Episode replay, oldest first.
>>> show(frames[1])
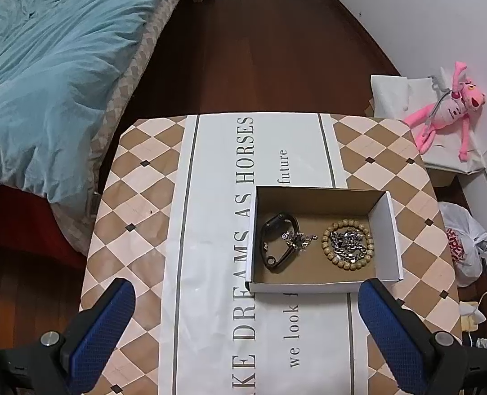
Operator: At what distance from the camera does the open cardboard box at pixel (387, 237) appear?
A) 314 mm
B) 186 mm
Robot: A
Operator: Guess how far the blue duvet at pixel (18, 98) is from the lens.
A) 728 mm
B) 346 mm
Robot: B
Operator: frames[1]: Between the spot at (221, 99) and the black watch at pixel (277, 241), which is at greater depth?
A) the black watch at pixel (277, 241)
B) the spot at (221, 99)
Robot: B
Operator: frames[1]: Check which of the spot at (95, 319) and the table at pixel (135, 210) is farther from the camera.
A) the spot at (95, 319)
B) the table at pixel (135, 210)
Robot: B
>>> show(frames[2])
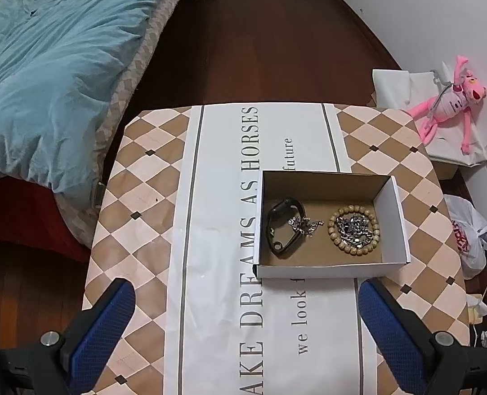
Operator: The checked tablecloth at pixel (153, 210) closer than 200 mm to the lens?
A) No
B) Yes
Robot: A
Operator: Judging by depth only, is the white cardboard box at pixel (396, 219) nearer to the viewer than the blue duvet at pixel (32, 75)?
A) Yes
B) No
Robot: A
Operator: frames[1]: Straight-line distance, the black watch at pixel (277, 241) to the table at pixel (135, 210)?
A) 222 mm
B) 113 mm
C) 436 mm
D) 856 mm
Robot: A
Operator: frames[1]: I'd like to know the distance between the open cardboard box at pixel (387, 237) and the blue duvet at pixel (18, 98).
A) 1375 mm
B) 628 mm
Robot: B
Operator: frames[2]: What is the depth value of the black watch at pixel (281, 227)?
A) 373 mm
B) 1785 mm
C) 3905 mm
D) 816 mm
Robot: A
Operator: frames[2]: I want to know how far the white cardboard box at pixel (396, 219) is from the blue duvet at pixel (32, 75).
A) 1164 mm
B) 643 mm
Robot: B
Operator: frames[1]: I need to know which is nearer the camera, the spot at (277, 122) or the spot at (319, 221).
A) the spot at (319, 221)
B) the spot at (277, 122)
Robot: A
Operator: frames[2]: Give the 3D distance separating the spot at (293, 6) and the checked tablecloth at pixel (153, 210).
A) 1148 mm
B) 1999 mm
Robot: B
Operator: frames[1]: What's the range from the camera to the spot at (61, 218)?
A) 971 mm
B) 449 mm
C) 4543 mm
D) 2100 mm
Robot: B
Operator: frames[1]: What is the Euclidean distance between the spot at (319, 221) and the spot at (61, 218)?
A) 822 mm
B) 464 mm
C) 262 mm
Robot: B
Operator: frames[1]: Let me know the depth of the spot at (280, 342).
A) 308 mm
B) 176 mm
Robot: A
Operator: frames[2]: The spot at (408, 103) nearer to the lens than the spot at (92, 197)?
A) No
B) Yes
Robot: A
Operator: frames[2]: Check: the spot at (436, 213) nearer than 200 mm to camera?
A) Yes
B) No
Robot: B
